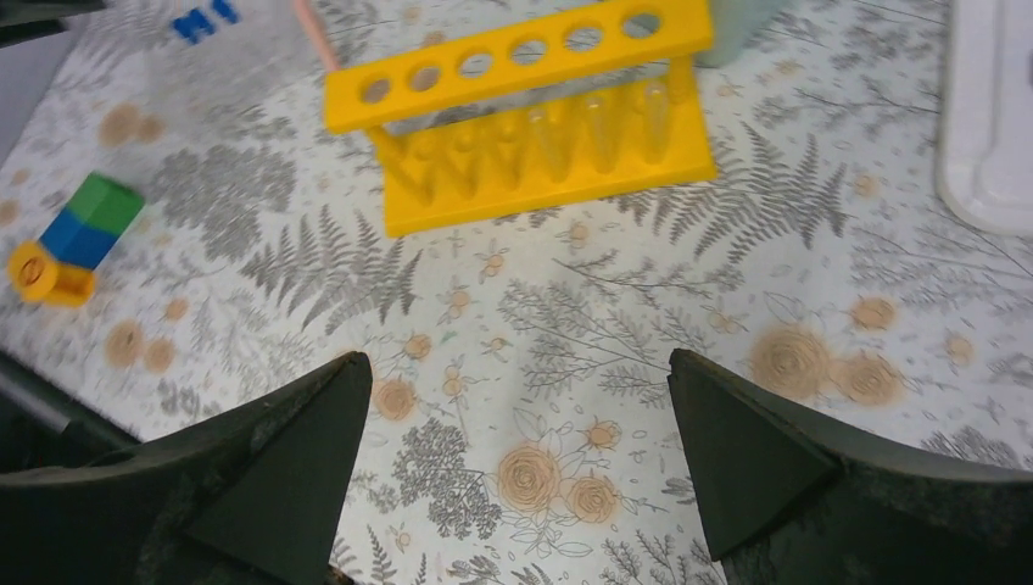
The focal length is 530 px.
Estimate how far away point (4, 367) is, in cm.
45.4
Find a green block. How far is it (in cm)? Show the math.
Location: (105, 204)
Opposite edges: (89, 226), (120, 184)
Size in pixels = √((120 - 89)² + (226 - 184)²) = 52 px
Real size ≈ 4.3 cm
Depth = focal length · real size / size in pixels = 530 · 4.3 / 52 = 43.8 cm
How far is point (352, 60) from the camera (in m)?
0.444
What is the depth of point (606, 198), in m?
0.361
